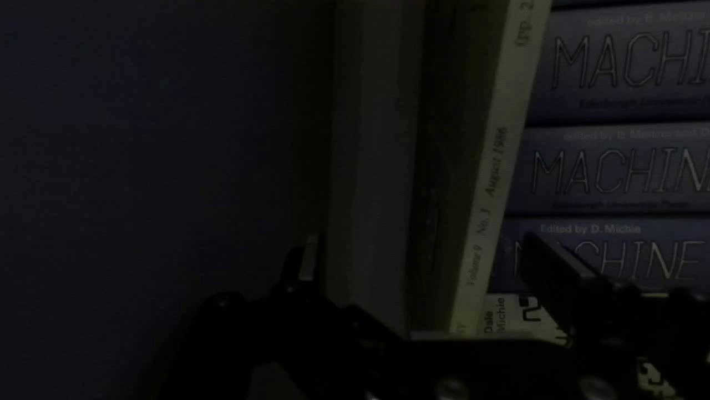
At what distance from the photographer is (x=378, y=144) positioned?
326mm

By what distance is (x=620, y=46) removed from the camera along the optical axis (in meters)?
0.143

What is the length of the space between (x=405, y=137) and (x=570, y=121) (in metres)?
0.172

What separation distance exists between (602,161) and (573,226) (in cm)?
3.0

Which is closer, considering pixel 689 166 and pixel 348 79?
pixel 689 166

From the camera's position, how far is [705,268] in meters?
0.163

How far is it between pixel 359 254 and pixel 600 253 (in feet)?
0.703

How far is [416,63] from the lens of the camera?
12.00 inches

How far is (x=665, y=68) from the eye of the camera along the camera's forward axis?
14.2cm

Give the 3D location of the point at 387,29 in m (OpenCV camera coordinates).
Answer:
(0.030, -0.135, 0.302)

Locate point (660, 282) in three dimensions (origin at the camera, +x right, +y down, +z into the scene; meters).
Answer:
(0.138, 0.037, 0.168)

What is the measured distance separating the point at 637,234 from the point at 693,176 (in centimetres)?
3.0

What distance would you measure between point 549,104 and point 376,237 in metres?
0.215

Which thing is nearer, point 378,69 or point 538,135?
point 538,135

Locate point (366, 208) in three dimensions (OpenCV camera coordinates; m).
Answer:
(0.015, 0.008, 0.342)

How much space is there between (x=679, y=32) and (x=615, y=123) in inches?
1.42

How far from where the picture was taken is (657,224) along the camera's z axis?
162 millimetres

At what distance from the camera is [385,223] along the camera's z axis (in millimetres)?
342

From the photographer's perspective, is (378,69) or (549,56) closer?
(549,56)

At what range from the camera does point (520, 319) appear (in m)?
0.181

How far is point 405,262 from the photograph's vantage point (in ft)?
1.112
